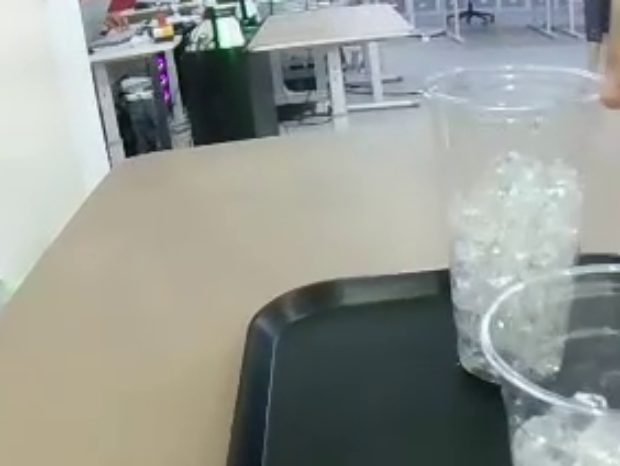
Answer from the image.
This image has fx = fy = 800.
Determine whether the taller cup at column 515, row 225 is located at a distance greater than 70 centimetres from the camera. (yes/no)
No.
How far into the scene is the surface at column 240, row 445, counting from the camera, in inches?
13.7 inches.
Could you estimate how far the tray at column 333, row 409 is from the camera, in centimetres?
38.0 centimetres.
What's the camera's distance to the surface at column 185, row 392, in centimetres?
41.9 centimetres.
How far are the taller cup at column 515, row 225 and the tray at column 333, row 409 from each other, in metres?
0.124 metres.
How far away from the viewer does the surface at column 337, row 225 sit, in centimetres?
62.0 centimetres.
